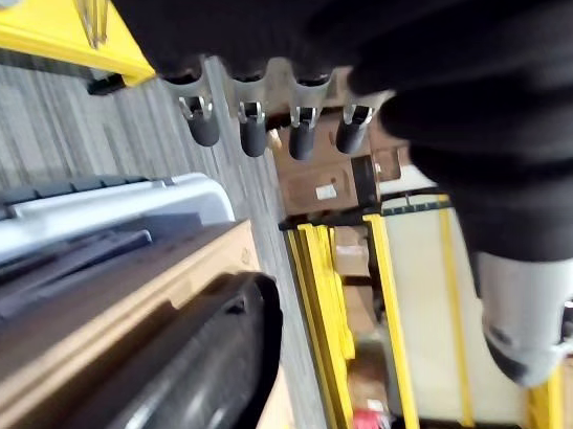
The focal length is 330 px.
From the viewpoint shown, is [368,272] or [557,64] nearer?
[557,64]

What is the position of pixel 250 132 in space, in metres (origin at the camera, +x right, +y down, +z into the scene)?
(-0.024, -0.054, 0.215)

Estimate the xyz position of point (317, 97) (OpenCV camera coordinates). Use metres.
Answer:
(0.017, -0.063, 0.179)

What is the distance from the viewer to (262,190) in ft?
4.905

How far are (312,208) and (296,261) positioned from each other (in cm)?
30.5

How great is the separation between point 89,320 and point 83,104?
0.689 metres

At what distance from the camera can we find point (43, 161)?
59.2cm

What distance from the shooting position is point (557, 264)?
7.9 centimetres

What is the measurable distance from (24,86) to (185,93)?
2.147 ft

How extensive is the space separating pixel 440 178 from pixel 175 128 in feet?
3.260

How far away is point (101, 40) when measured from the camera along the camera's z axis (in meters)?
0.523

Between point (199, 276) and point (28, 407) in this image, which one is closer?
point (28, 407)

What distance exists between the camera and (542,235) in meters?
0.075

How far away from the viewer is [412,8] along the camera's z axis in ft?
0.211

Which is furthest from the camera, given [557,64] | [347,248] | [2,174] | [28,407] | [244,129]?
[347,248]

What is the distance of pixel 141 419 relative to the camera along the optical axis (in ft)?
0.492

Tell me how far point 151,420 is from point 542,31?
20.6 centimetres

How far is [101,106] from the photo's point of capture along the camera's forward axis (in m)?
0.742

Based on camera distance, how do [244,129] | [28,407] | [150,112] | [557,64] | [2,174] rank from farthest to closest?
1. [150,112]
2. [2,174]
3. [244,129]
4. [28,407]
5. [557,64]

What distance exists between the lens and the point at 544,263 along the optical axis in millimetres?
80

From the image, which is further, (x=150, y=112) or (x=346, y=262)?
(x=346, y=262)

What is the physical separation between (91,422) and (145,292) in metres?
0.083

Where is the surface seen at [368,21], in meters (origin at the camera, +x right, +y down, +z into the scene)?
(0.016, -0.038, 0.066)
